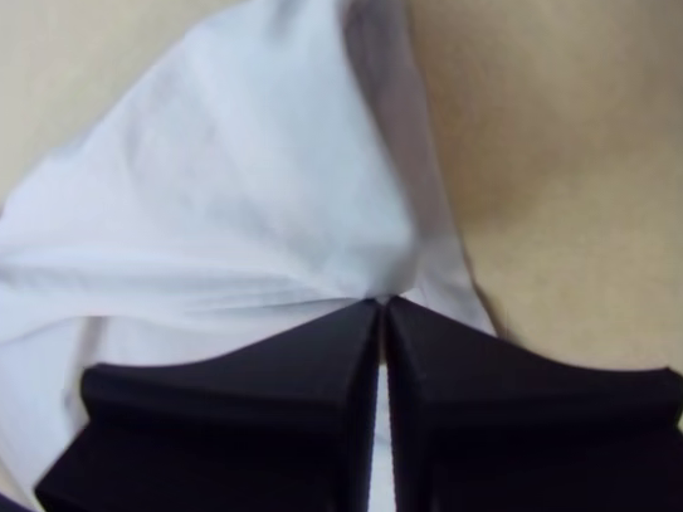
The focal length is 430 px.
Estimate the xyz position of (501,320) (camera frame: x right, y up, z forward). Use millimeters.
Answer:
(59, -26, 155)

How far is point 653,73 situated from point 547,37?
43 mm

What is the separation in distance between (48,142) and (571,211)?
0.278 meters

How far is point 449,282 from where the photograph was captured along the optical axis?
156 mm

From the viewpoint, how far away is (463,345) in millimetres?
67

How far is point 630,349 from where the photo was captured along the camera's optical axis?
0.461ft

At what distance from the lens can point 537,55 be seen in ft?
0.418

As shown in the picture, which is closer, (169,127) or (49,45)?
(169,127)

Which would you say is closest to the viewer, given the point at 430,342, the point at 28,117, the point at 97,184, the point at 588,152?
the point at 430,342

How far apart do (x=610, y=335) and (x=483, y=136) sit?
92 millimetres

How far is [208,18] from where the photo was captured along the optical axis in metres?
0.161

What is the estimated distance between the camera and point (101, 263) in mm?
193

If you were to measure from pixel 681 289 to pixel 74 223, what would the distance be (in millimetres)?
279

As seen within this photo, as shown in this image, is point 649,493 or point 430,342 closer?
point 649,493

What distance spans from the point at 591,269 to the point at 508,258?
32 mm

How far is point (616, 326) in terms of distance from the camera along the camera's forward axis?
0.141 meters

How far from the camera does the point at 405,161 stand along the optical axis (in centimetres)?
14.9

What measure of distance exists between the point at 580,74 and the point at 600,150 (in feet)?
0.092

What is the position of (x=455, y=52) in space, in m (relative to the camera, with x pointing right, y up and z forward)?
(0.040, 0.071, 0.136)

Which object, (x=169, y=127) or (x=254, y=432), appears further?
(x=169, y=127)

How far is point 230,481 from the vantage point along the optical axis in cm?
3.8

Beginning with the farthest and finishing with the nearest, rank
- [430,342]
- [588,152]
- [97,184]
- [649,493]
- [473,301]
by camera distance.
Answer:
1. [97,184]
2. [473,301]
3. [588,152]
4. [430,342]
5. [649,493]

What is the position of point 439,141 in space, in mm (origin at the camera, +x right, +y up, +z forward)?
(35, 40, 146)
